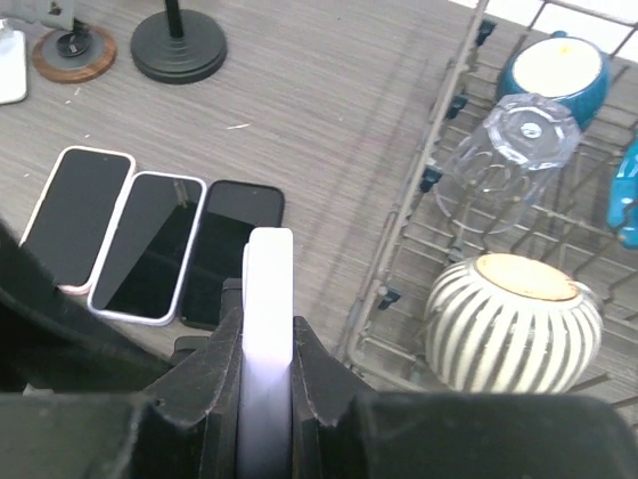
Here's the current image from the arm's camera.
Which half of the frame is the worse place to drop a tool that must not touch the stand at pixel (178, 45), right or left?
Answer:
left
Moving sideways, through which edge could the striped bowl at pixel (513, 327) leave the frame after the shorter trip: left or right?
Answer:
right
